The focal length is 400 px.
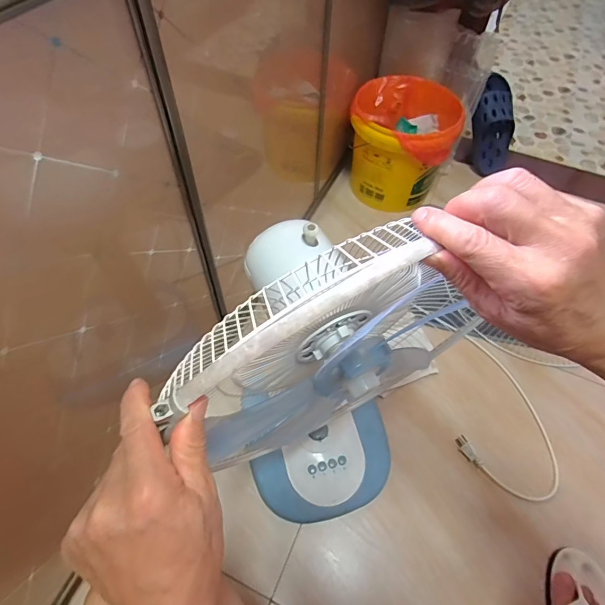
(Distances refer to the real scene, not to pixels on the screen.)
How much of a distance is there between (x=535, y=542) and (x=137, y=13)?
0.91 metres

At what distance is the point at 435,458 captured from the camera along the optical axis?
29.73 inches

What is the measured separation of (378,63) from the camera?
1081 mm

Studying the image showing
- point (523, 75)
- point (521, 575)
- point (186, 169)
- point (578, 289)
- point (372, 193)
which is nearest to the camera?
point (578, 289)

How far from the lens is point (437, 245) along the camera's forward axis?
241mm

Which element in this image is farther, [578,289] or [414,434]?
[414,434]

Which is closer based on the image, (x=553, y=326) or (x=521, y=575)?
(x=553, y=326)

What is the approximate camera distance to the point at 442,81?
102.8cm

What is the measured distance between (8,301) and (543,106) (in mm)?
1723

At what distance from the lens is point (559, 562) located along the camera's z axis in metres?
0.66

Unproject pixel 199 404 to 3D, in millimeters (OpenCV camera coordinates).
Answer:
(-67, 66, 267)

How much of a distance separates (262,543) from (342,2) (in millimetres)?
1078

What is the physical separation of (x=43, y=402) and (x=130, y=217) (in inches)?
13.46

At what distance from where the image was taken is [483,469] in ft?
2.43

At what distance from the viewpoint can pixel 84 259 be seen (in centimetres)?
70.0

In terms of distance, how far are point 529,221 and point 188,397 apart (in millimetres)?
222

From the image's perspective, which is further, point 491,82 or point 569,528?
point 491,82

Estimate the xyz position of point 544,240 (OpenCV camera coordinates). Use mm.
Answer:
(127, -33, 209)

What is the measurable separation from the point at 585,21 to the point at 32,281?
2586 millimetres

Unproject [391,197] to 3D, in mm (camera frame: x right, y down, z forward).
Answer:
(237, -279, 1056)

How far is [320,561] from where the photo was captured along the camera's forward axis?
0.68 m

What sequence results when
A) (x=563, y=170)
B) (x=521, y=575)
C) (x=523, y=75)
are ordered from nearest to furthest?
(x=521, y=575) < (x=563, y=170) < (x=523, y=75)

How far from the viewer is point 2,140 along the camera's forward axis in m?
0.54
